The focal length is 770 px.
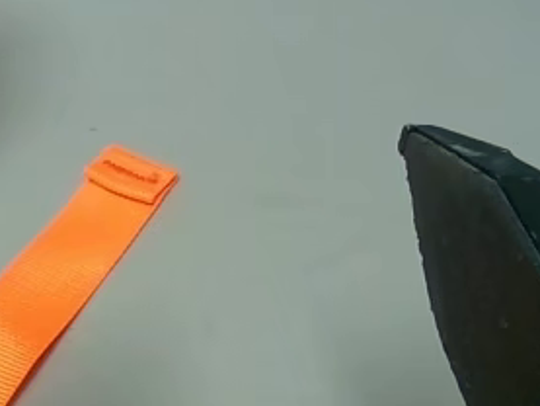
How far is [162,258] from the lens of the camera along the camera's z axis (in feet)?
0.74

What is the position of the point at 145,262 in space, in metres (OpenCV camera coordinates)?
(-0.036, 0.017, 0.224)

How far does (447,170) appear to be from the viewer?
116 millimetres

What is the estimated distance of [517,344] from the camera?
0.319ft

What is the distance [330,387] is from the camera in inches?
8.03

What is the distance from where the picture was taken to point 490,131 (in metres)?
0.29

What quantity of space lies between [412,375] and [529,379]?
0.389ft

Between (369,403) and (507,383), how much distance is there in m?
0.11

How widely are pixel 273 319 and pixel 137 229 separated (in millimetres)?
48

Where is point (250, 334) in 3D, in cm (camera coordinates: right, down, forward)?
(-0.6, 3.4, 21.1)

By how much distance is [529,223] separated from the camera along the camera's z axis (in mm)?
98

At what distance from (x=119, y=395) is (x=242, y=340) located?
0.04m

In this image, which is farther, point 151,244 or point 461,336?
point 151,244

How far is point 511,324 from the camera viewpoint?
0.324 feet

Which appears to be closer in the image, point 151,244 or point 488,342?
point 488,342

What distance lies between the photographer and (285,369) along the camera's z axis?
20.6cm

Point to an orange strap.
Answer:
(43,295)
